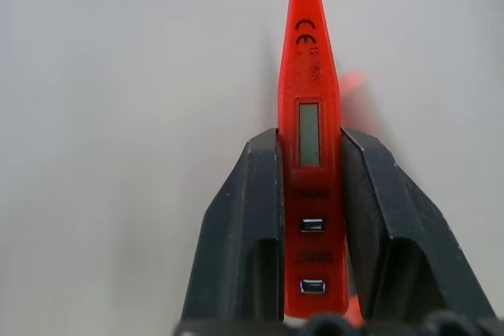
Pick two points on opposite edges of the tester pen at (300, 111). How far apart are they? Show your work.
True size ≈ 1.5 cm
Endpoints: (278, 112), (339, 110)
Apparent size = √((339 − 278)² + (112 − 110)²) = 61 px
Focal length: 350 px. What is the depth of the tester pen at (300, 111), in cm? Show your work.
Distance = focal length × true size / apparent size = 350 × 1.5 / 61 = 8.6 cm
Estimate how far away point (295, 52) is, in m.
0.09
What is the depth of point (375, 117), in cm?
16.5
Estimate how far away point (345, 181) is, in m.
0.08
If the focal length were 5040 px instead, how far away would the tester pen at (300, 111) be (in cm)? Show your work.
Distance = focal length × true size / apparent size = 5040 × 1.5 / 61 = 123.9 cm
